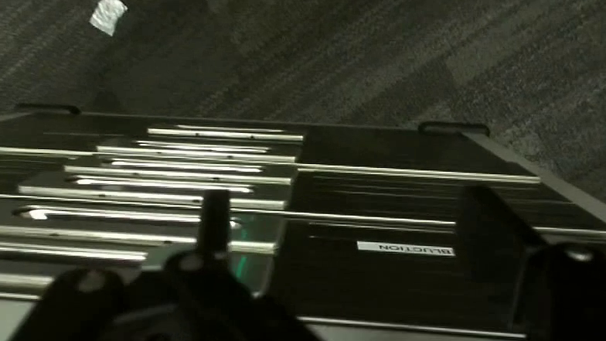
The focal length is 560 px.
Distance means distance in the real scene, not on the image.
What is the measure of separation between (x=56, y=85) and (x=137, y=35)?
0.638 feet

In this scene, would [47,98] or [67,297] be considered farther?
[47,98]

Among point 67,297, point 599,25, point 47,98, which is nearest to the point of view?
point 67,297

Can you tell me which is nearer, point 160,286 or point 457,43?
point 160,286

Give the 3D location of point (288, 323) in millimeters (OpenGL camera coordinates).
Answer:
(-2, -26, -94)

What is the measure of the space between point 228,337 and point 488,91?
1005 mm

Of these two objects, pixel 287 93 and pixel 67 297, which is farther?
pixel 287 93

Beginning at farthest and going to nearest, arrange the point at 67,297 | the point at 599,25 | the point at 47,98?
1. the point at 47,98
2. the point at 599,25
3. the point at 67,297

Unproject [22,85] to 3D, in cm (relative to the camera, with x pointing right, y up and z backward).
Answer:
(-55.3, 16.7, -109.0)

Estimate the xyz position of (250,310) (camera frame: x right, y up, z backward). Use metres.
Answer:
(-0.009, -0.025, -0.097)

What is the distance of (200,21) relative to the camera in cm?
104.2

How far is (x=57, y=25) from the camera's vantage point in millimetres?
1062

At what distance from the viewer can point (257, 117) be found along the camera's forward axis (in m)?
1.070

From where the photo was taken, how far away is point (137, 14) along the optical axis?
1.047m

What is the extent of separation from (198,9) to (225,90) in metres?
0.154

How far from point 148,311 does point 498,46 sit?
1.005 metres

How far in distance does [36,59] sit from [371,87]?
64.4 cm

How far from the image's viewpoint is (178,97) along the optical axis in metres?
1.074

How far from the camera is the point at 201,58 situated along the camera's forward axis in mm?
1056

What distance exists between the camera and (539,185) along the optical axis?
0.494 metres

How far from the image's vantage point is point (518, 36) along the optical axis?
1004mm

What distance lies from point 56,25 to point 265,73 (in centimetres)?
41.0

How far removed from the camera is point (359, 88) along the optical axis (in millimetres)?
1044
